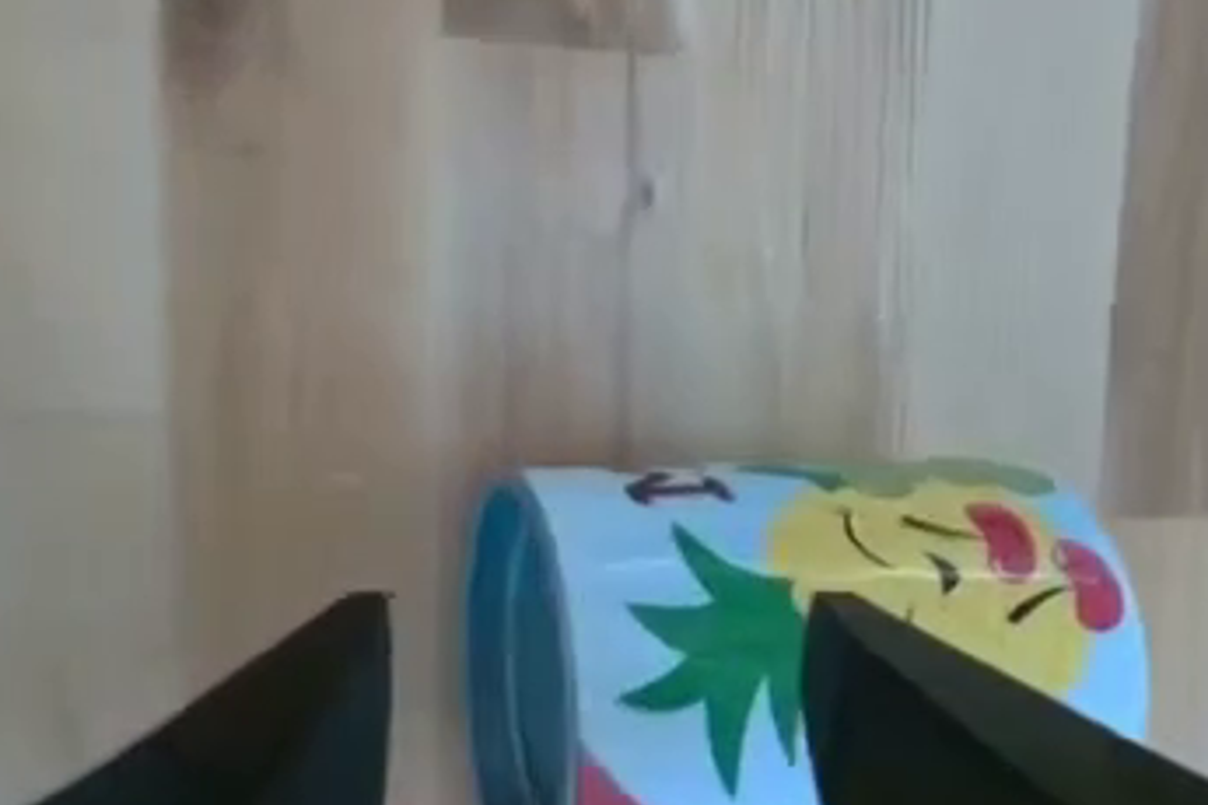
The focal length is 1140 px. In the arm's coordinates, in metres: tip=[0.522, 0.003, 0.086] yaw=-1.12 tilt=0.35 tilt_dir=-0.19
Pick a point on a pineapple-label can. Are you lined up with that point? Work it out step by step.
Pineapple-label can: at (674, 628)
Going straight down, the gripper lands at: (451, 516)
Gap right in the picture ≈ 0.018 m
Gap up in the picture ≈ -0.006 m
Picture right, in the arm's axes = (cos(yaw), sin(yaw)) = (cos(-1.12), sin(-1.12)) = (0.436, -0.900)
Picture up, in the arm's axes = (-sin(yaw), cos(yaw)) = (0.900, 0.436)
Move = gap right × picture right + gap up × picture up = 0.018 × (0.436, -0.900) + (-0.006) × (0.900, 0.436) = (0.002, -0.019) m
Goal = tip + move = (0.522, 0.003) + (0.002, -0.019) = (0.524, -0.016) m
Distance to move = √(0.002² + (-0.019)²) = 0.019 m
Lined up (within 0.02 m)? 0.019 < 0.02, so yes
